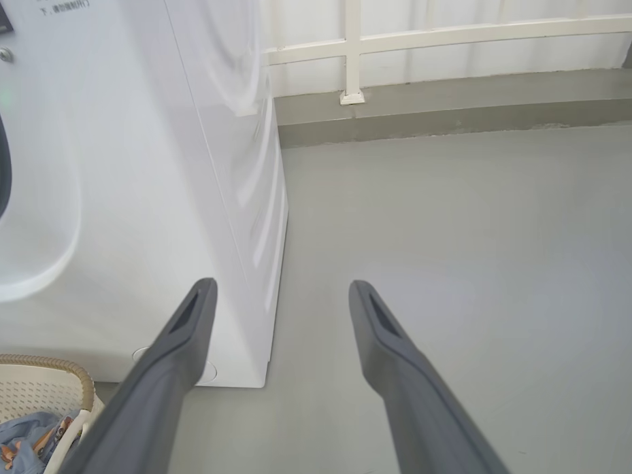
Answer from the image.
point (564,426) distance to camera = 15.9 in
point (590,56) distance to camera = 40.1 in
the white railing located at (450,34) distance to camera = 34.2 in
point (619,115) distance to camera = 35.8 in
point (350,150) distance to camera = 36.9 in
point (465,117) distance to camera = 36.0 in
